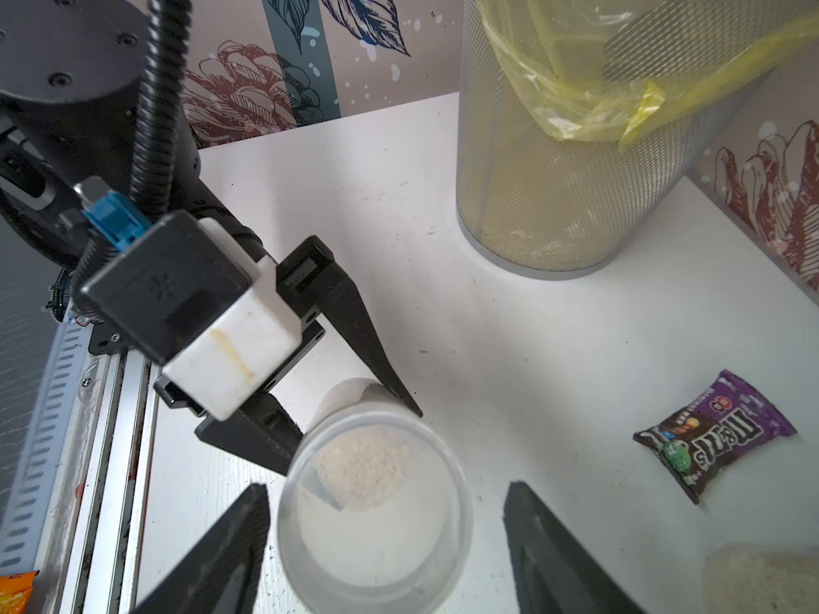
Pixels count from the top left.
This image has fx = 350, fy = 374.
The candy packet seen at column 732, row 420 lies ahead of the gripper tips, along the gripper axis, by 16.4 centimeters.
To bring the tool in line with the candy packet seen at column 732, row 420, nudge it right.
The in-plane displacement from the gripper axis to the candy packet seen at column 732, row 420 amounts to 29.8 centimeters to the right and 13.1 centimeters down.
